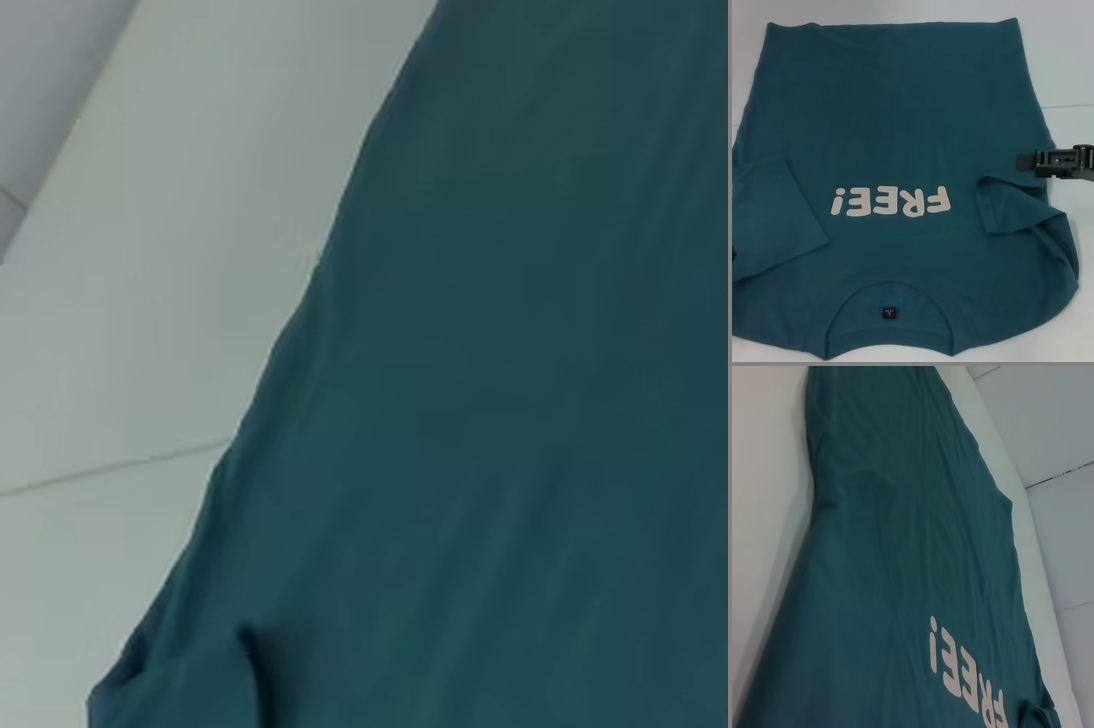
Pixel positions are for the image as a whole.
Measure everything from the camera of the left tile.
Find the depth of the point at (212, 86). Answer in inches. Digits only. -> 36.1
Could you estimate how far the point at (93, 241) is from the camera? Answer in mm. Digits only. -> 911
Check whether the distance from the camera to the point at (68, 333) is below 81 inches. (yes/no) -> yes
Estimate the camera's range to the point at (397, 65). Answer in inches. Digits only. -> 30.2
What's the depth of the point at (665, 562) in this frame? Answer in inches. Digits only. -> 18.4
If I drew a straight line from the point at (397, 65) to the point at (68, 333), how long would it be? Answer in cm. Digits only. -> 21.0
